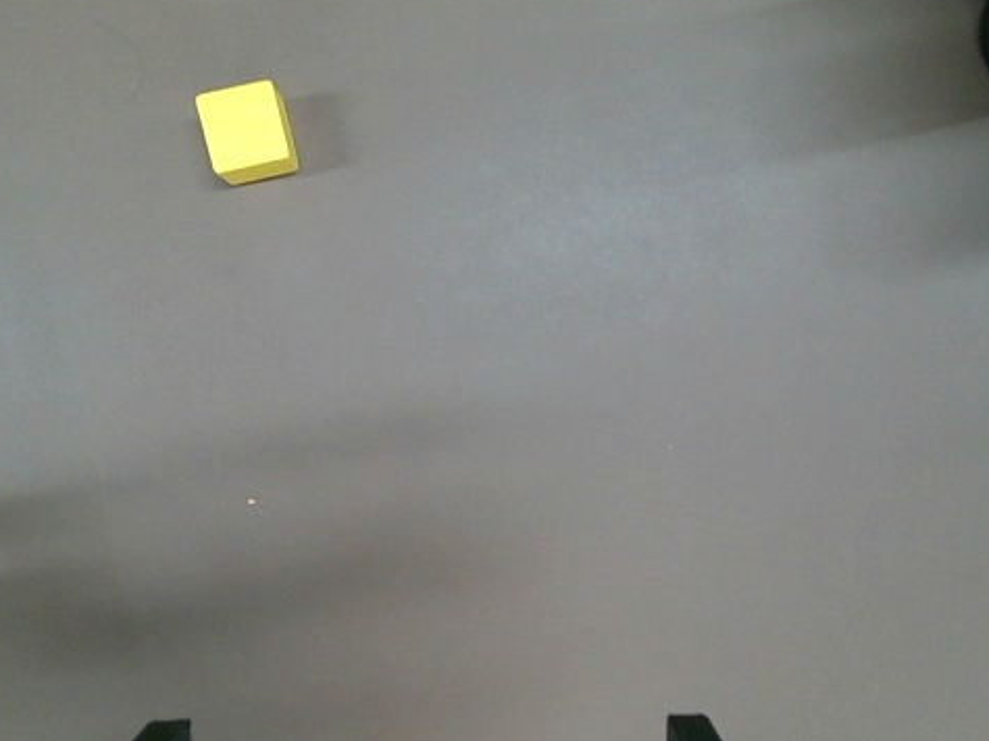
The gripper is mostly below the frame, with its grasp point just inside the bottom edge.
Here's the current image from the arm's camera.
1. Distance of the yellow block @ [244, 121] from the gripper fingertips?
It's 447 millimetres.
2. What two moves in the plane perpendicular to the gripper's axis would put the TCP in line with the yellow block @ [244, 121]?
Go 135 millimetres left and 217 millimetres up.
